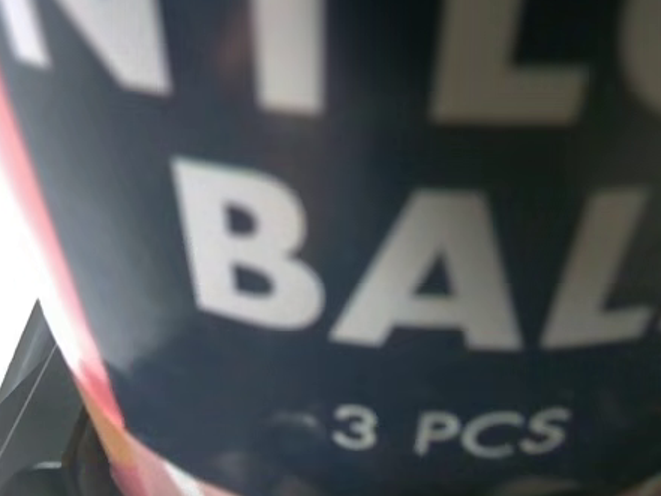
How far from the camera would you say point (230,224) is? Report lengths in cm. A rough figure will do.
4 cm

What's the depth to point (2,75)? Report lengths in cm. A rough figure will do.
4 cm

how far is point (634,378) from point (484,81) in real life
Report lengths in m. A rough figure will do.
0.03 m

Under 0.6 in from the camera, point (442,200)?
no

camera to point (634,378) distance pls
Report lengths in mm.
46 mm

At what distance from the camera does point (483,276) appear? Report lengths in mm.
39 mm

